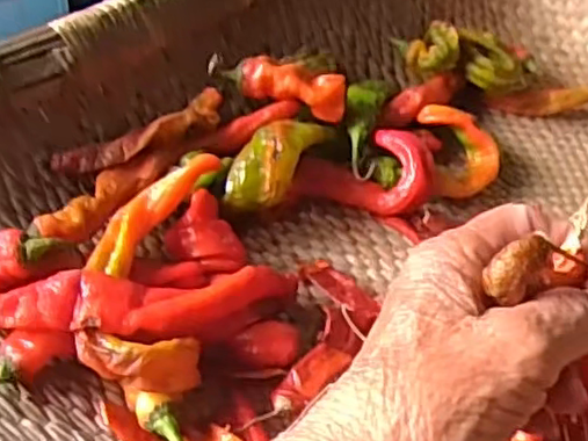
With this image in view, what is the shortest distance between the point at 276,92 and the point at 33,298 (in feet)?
0.693

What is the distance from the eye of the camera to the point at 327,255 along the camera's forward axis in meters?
0.489

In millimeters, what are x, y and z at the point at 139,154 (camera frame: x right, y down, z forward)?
(-92, -39, 460)

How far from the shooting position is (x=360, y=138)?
0.517 m

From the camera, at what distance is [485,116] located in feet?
2.035

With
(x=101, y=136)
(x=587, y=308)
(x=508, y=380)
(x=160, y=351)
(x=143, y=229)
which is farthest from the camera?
(x=101, y=136)

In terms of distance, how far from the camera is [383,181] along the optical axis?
0.517 m

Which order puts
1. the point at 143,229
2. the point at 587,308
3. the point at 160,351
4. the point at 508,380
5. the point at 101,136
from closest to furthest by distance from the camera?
the point at 508,380, the point at 587,308, the point at 160,351, the point at 143,229, the point at 101,136

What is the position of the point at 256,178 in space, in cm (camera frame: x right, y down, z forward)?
(-2.2, -2.6, 46.4)

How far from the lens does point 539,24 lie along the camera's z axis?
684mm

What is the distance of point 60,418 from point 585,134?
0.467 meters

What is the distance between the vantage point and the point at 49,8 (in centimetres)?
115.3

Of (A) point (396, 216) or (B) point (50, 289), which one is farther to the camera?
(A) point (396, 216)

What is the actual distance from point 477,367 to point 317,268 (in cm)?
25.0

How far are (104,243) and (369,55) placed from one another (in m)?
0.299

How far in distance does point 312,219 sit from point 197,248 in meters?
0.099

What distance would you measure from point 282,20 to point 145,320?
277 millimetres

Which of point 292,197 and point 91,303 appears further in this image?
point 292,197

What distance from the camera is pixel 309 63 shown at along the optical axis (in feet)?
1.748

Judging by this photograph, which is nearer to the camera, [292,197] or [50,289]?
[50,289]

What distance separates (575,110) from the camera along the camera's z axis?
2.124 ft

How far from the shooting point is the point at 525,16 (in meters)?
0.690

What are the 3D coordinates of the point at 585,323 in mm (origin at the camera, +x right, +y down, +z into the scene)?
(89, 31, 237)
